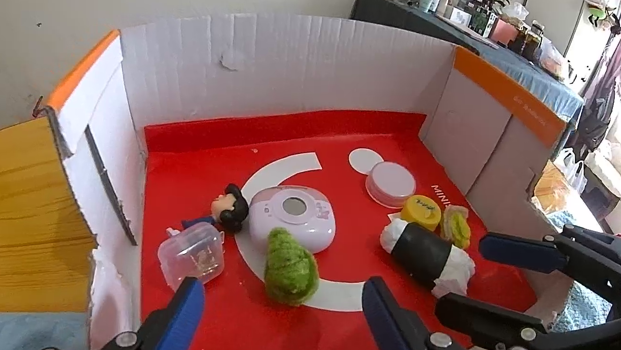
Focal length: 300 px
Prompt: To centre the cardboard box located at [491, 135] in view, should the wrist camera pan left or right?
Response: right

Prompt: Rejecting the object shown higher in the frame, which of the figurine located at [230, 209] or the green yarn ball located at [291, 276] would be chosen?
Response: the green yarn ball

